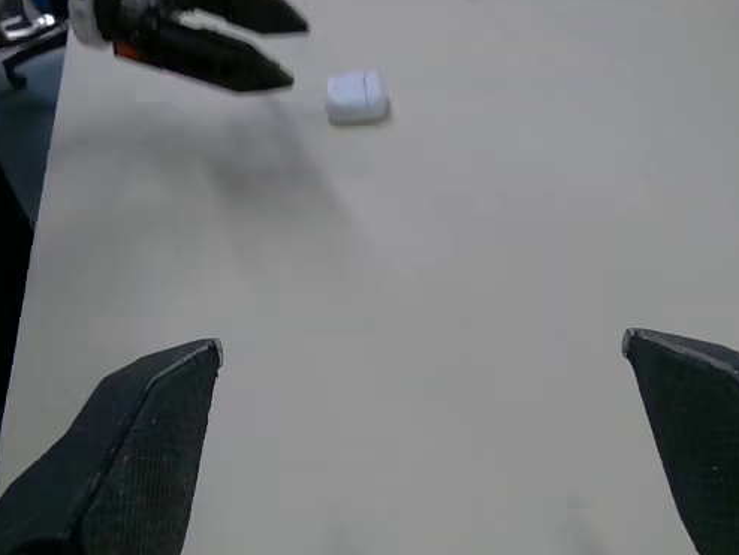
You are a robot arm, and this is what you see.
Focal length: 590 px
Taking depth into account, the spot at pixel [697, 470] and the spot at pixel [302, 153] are 337 millimeters apart.
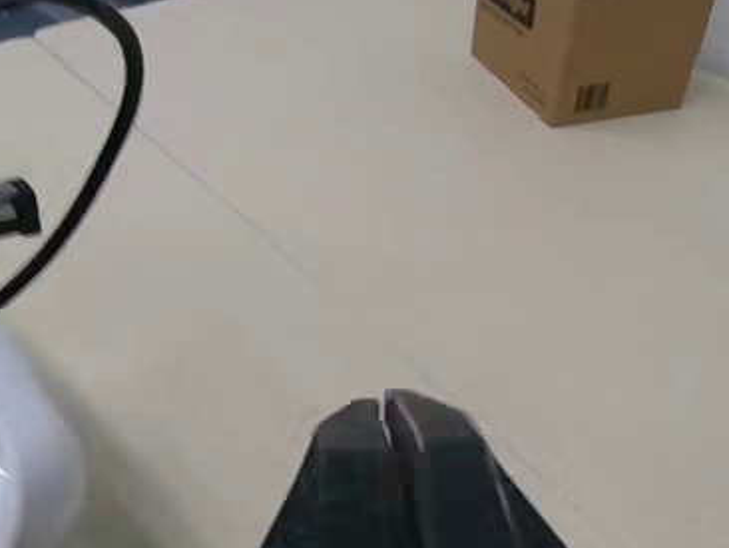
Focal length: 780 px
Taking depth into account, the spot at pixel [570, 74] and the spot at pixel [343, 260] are 220 millimeters apart.
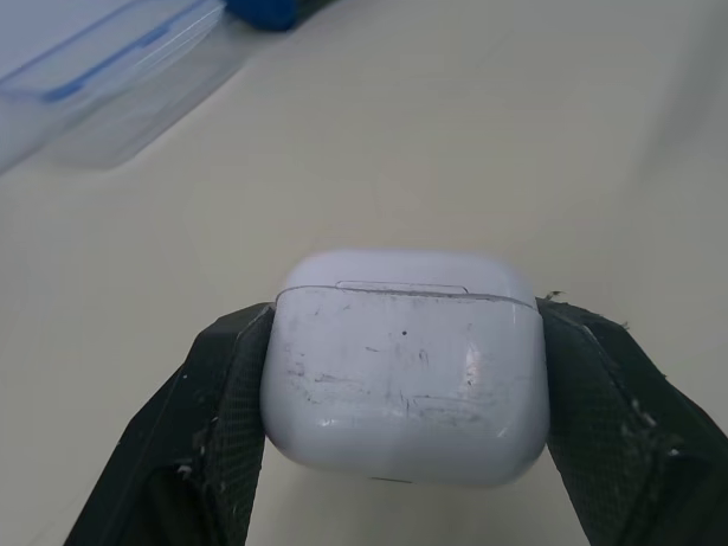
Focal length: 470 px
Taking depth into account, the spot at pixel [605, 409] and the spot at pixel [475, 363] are 20 millimeters apart.
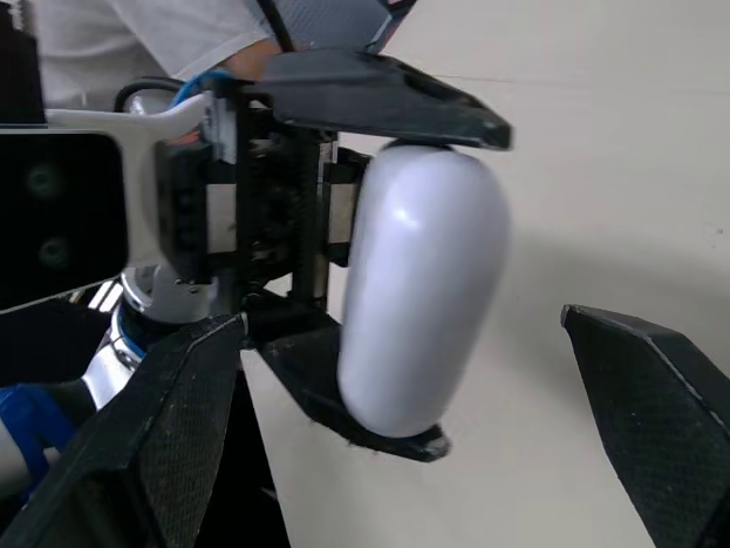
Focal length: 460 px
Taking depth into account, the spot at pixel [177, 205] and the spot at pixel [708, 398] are 121 millimeters apart.
